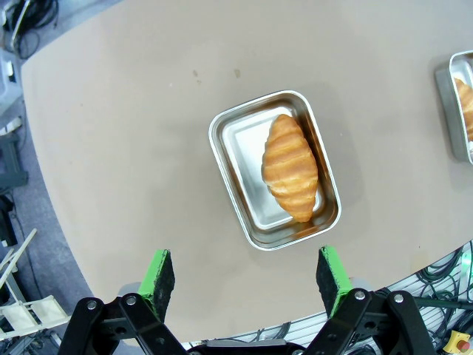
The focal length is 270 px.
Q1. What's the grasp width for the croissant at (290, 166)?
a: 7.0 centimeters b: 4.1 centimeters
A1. a

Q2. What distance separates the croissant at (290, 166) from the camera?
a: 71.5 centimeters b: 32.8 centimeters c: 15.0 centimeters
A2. b

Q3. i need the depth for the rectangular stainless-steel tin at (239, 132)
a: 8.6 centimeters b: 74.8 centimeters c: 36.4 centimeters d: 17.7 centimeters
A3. c

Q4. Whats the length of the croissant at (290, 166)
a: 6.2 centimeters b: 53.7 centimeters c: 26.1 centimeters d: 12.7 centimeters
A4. d

